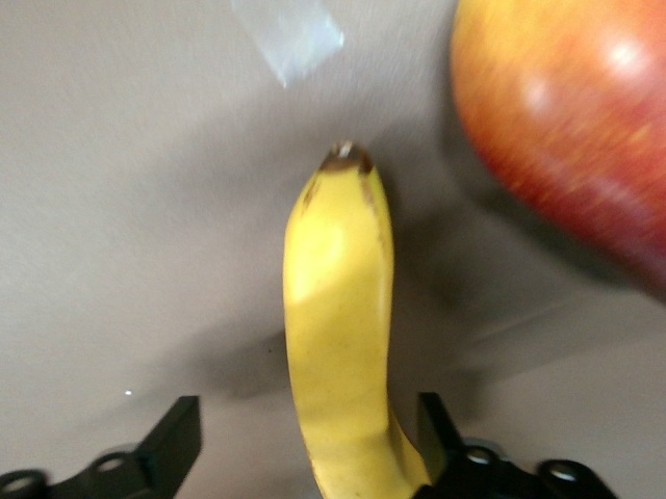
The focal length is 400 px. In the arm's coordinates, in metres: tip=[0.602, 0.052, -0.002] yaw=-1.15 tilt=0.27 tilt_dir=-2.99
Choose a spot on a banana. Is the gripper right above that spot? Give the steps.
Banana: at (338, 239)
Spot straight below the gripper: (310, 406)
Error right in the image: about 0.014 m
Error up in the image: about 0.077 m
Image right, in the arm's axes = (cos(yaw), sin(yaw)) = (cos(-1.15), sin(-1.15)) = (0.408, -0.913)
Image up, in the arm's axes = (-sin(yaw), cos(yaw)) = (0.913, 0.408)
Move = error right * image right + error up * image up = 0.014 * (0.408, -0.913) + 0.077 * (0.913, 0.408) = (0.076, 0.019) m
Goal = tip + move = (0.602, 0.052) + (0.076, 0.019) = (0.678, 0.071) m
Distance to move = sqrt(0.076^2 + 0.019^2) = 0.078 m
Lined up (within 0.02 m)? 0.078 >= 0.02, so no
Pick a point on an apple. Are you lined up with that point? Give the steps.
Apple: at (560, 78)
Spot straight below the gripper: (310, 406)
Error right in the image: about 0.064 m
Error up in the image: about 0.120 m
Image right, in the arm's axes = (cos(yaw), sin(yaw)) = (cos(-1.15), sin(-1.15)) = (0.408, -0.913)
Image up, in the arm's axes = (-sin(yaw), cos(yaw)) = (0.913, 0.408)
Move = error right * image right + error up * image up = 0.064 * (0.408, -0.913) + 0.120 * (0.913, 0.408) = (0.136, -0.009) m
Goal = tip + move = (0.602, 0.052) + (0.136, -0.009) = (0.738, 0.043) m
Distance to move = sqrt(0.136^2 + (-0.009)^2) = 0.136 m
Lined up (within 0.02 m)? 0.136 >= 0.02, so no
